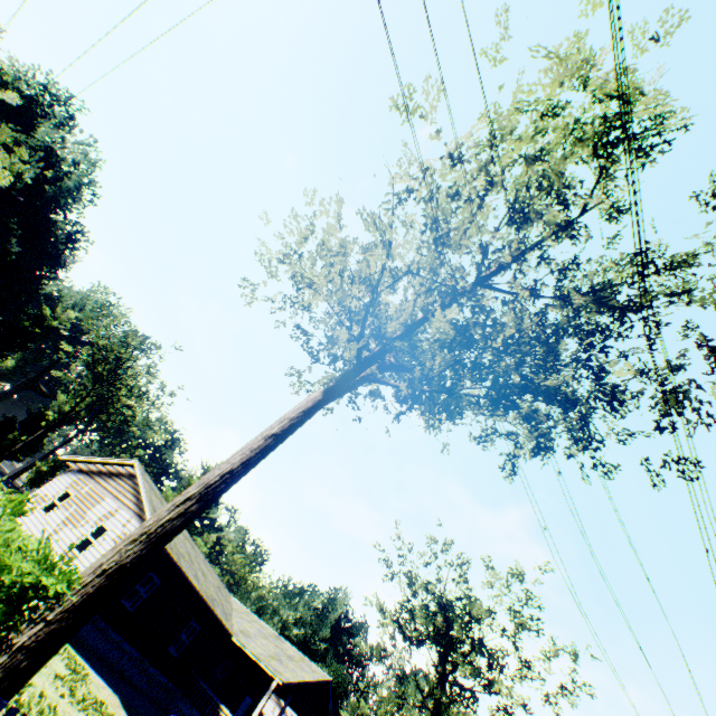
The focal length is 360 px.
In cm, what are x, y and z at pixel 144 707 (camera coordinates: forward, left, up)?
(1723, 1026, -1683)

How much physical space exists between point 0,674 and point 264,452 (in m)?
4.93

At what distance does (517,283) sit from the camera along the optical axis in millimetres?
11852

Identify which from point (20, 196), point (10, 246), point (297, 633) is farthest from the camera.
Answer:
point (297, 633)

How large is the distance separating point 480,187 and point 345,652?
80.8 meters

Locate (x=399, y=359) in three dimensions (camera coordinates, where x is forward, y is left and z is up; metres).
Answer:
(18.34, -2.15, -0.09)

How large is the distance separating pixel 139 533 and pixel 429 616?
32.6 metres

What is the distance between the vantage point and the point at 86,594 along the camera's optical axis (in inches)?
227

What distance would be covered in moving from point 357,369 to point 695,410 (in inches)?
357

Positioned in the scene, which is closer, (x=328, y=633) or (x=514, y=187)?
(x=514, y=187)

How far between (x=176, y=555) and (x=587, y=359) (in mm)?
20567

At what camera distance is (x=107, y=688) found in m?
14.4

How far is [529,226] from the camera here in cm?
1251

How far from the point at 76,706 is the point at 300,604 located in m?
64.0

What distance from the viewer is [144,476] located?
2125cm

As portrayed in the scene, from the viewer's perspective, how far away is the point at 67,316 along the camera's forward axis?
7131cm

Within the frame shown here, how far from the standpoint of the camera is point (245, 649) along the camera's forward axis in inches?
825

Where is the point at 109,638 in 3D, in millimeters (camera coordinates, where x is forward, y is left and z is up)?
(16984, 11809, -13296)

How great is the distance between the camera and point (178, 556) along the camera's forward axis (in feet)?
61.1

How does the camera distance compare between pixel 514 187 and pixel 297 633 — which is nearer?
pixel 514 187

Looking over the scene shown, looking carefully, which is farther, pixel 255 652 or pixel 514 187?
pixel 255 652

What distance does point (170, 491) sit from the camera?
60969mm

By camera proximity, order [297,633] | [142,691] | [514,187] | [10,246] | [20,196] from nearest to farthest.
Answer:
[514,187], [142,691], [10,246], [20,196], [297,633]
